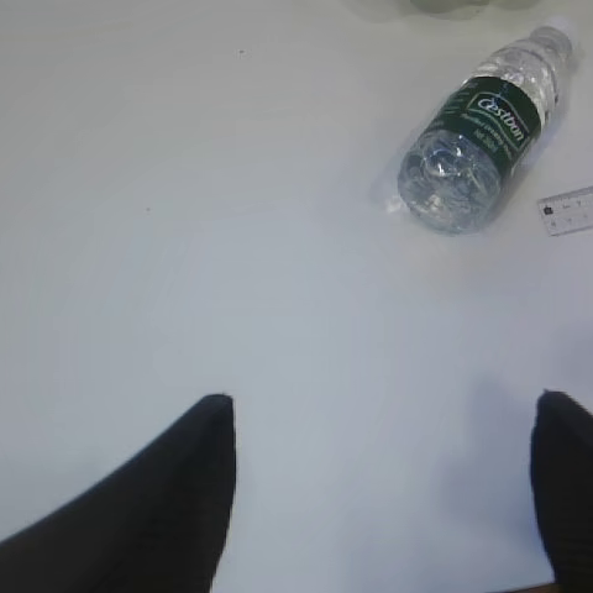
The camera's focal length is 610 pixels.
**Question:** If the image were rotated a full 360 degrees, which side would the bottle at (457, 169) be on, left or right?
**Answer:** Right

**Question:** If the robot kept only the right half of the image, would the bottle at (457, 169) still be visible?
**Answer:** Yes

